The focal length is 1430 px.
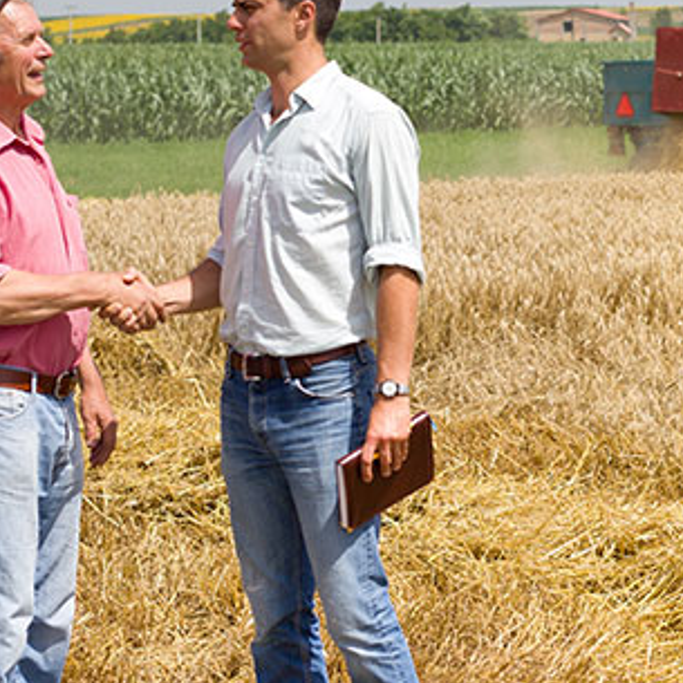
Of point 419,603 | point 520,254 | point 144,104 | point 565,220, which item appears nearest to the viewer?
point 419,603

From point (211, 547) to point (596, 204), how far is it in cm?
660

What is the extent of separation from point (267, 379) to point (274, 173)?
1.45 ft

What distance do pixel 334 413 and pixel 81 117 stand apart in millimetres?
30962

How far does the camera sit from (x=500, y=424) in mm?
6166

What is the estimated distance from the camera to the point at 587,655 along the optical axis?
4.03m

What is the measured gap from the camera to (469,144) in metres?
30.4

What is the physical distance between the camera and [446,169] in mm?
23502

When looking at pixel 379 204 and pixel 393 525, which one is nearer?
pixel 379 204

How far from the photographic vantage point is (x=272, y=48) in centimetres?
305

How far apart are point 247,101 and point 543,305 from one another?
27443 millimetres

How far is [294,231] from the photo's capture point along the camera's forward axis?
3.05 meters

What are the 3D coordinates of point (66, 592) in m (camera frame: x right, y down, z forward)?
(-0.65, 0.59, 3.47)

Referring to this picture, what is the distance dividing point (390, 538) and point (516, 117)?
32.5 meters

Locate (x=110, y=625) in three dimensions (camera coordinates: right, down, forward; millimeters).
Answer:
(-681, 842, 4371)

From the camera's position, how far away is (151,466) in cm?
604

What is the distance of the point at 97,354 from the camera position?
24.8ft

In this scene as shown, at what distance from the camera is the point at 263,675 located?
3363mm

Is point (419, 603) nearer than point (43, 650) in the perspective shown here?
No

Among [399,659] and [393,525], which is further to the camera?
[393,525]

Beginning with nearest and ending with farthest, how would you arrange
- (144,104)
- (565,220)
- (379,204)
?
1. (379,204)
2. (565,220)
3. (144,104)

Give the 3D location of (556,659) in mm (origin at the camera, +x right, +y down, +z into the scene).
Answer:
(602, 888, 4017)

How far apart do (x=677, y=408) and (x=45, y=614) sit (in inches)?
127
